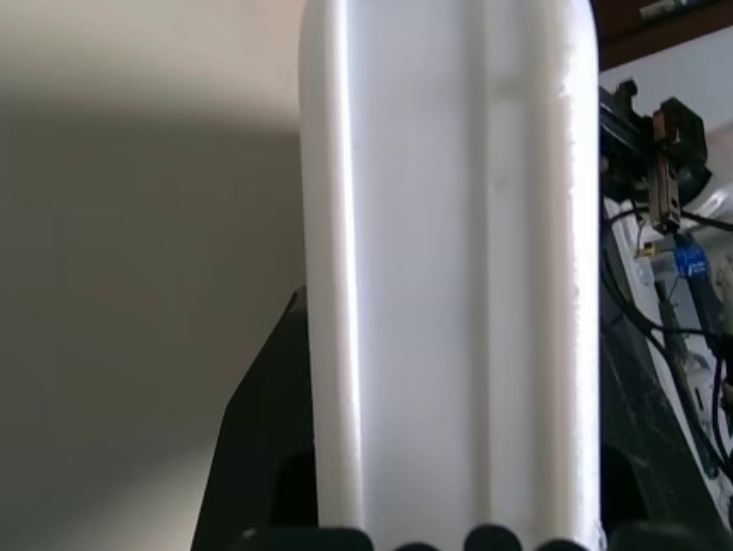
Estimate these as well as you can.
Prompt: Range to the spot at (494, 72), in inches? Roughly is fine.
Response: 3 inches

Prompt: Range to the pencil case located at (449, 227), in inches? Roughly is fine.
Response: 3 inches

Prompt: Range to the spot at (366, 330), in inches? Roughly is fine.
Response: 3 inches

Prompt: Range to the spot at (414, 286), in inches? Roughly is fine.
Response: 3 inches

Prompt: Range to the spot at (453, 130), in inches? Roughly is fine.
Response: 3 inches

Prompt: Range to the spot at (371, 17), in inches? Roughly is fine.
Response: 3 inches

